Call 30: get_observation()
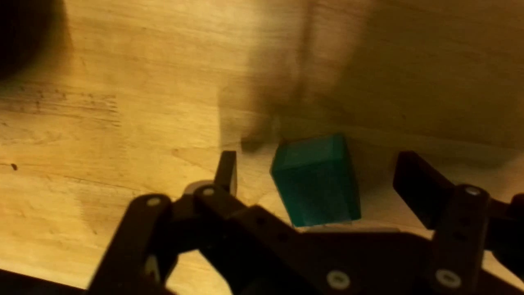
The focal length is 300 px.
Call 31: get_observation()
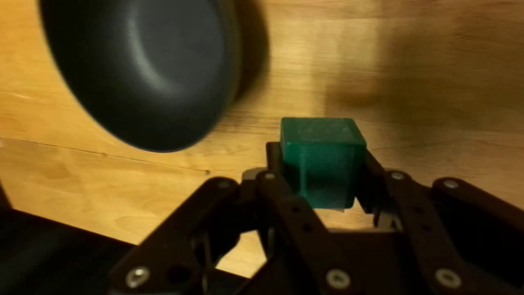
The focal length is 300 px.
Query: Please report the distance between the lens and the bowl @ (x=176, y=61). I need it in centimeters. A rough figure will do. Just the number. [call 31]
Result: 30
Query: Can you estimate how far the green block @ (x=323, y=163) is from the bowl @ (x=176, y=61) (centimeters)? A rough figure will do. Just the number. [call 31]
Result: 22
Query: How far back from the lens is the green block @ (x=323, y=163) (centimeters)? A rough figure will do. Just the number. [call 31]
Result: 14
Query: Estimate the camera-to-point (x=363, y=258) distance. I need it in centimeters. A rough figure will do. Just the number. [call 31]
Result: 9
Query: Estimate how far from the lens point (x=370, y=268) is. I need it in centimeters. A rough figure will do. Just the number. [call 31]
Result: 8
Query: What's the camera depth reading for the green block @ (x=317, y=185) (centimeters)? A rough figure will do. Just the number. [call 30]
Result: 15
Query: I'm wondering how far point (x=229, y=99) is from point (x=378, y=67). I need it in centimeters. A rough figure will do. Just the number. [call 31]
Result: 12
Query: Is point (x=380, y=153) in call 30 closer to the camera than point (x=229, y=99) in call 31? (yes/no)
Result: yes
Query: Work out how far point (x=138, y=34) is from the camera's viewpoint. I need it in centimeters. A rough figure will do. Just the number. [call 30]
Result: 17
